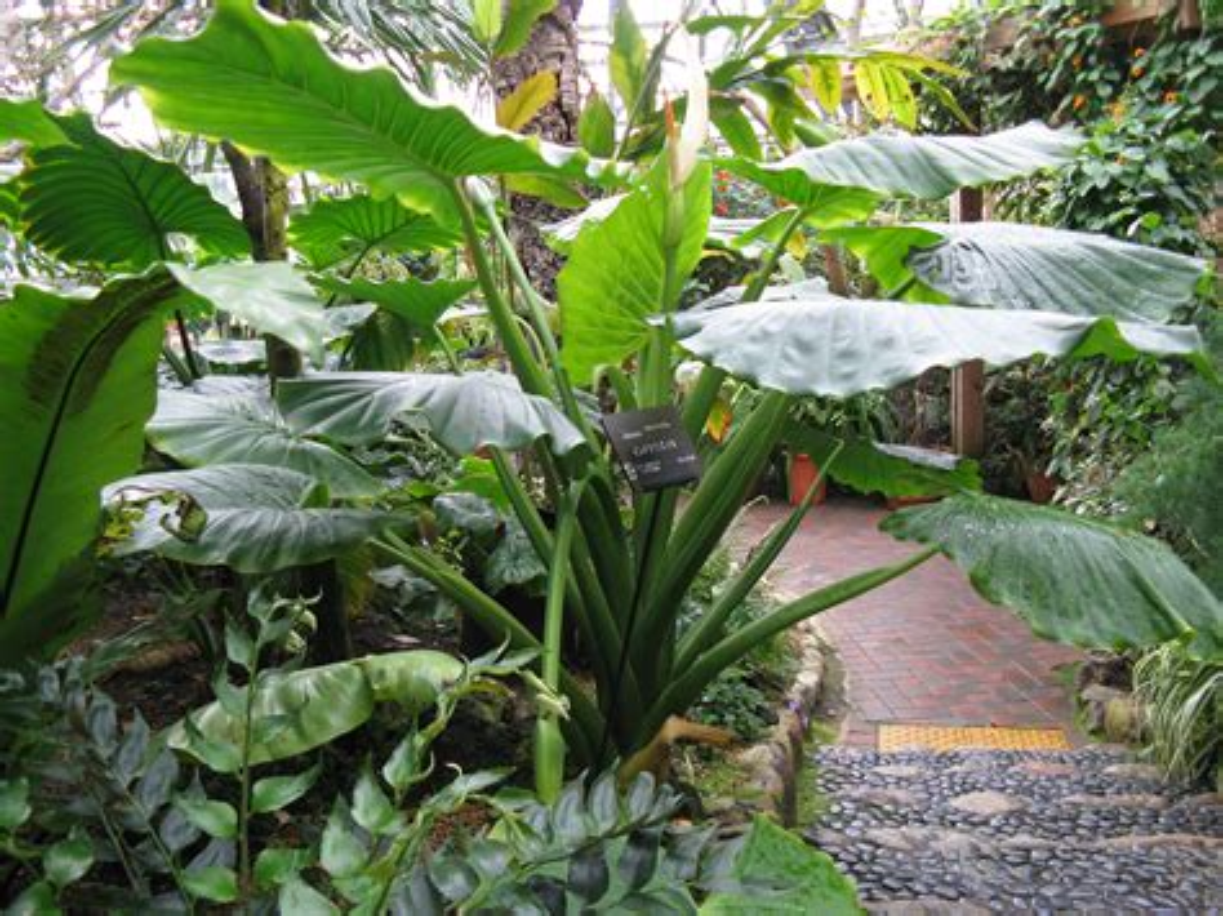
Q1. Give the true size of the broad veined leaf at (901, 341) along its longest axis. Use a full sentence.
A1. The overall length of the broad veined leaf at (901, 341) works out to 72 cm.

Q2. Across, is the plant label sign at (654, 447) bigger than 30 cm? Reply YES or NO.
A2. NO

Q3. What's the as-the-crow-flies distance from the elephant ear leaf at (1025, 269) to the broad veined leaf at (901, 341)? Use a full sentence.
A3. The real-world distance between the elephant ear leaf at (1025, 269) and the broad veined leaf at (901, 341) is approximately 60 cm.

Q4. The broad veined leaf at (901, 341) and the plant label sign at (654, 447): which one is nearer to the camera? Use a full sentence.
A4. Of the plant label sign at (654, 447) and the broad veined leaf at (901, 341), the one nearer the lens is the broad veined leaf.

